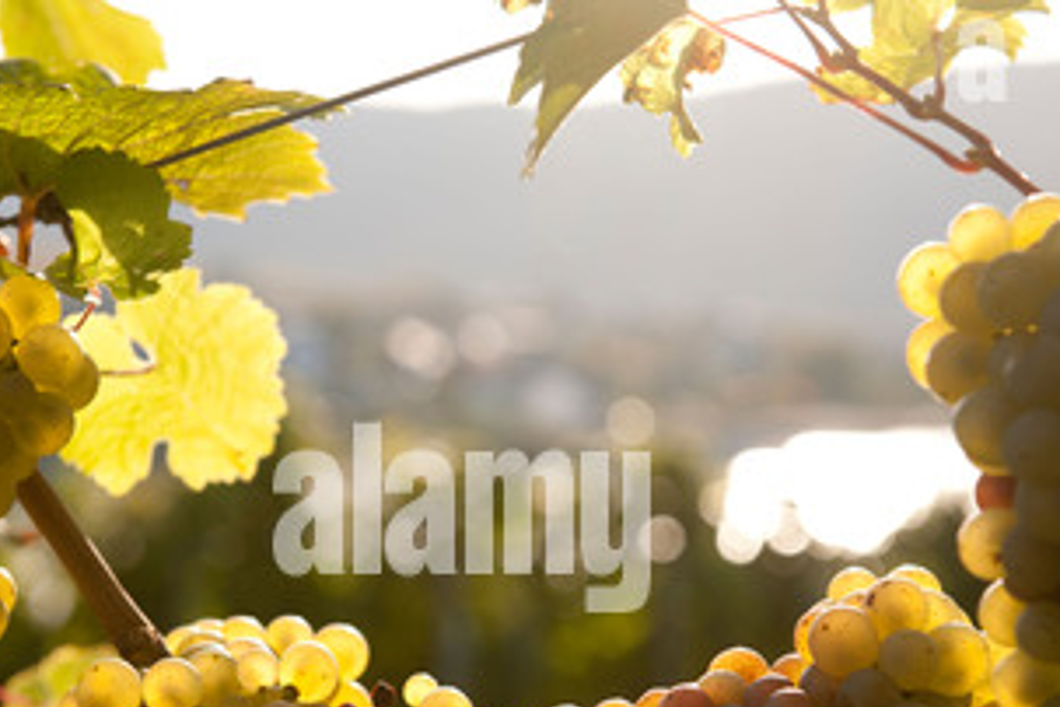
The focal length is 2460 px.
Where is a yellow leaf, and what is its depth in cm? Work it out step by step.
Pixel: (183, 386)
Edge pixels: (96, 481), (260, 306)
Size in the image = √((260 − 96)² + (481 − 306)²) = 240 px
Real size ≈ 6.6 cm
Depth = focal length × real size / size in the image = 2460 × 6.6 / 240 = 67.7 cm
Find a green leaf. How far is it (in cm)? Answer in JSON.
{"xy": [96, 120], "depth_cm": 54.8}
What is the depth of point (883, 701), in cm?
48.4
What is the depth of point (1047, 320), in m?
0.45
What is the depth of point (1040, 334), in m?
0.45
